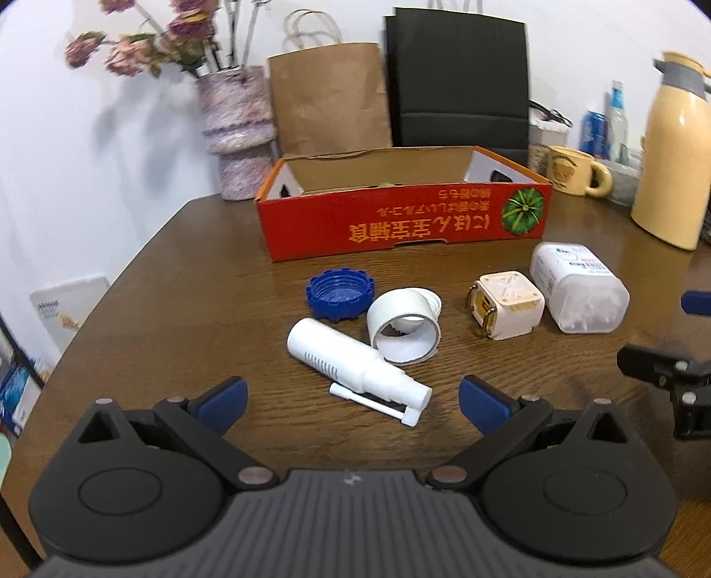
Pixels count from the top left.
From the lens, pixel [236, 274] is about 33.7 centimeters away.
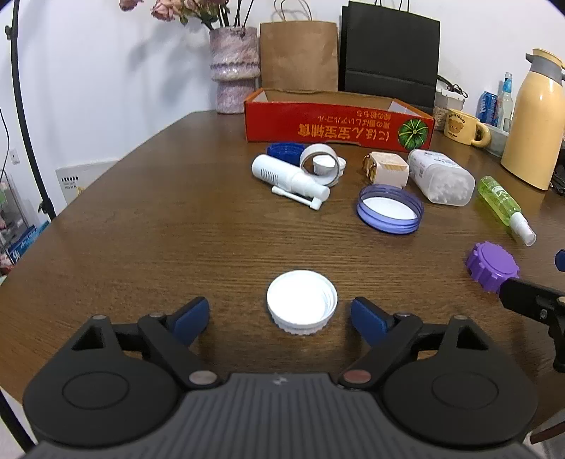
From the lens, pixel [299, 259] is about 20.0 centimeters away.
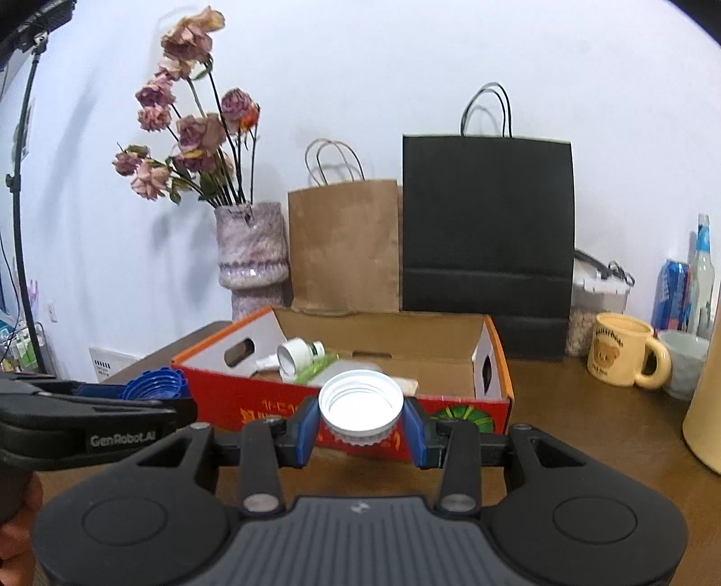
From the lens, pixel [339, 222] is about 53.8 centimeters away.
